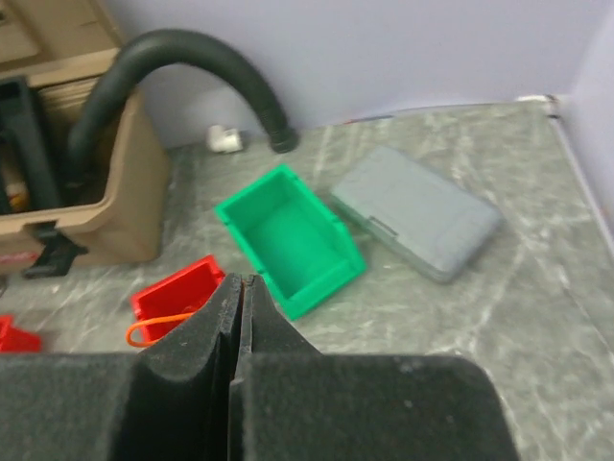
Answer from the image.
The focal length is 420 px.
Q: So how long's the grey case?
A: 7.6 inches.
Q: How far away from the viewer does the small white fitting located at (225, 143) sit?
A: 27.8 inches.
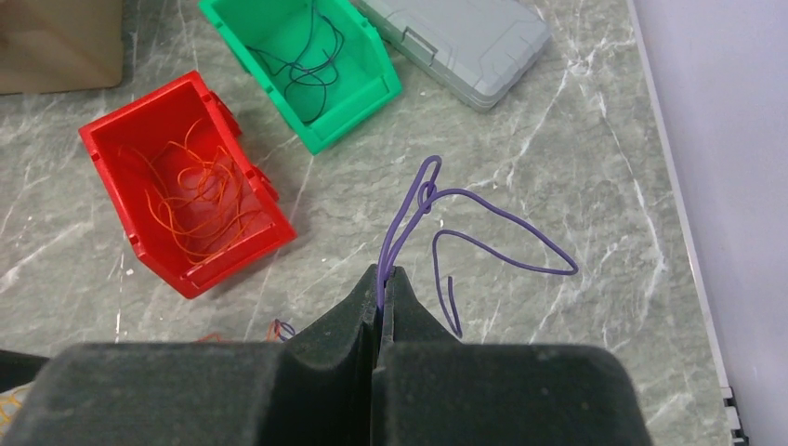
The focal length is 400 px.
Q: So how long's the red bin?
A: 7.2 inches.
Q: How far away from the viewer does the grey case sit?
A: 16.7 inches.
